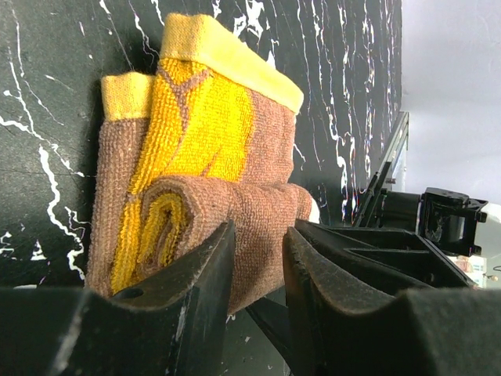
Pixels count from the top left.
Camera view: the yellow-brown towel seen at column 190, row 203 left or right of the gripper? Left
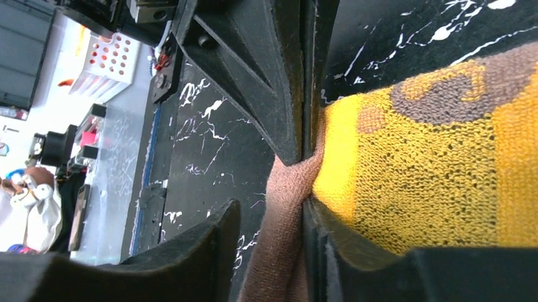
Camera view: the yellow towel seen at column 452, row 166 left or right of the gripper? Right
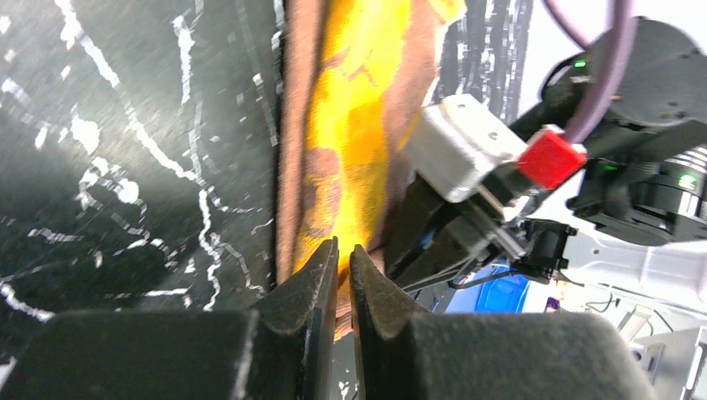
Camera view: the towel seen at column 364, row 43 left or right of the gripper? Right
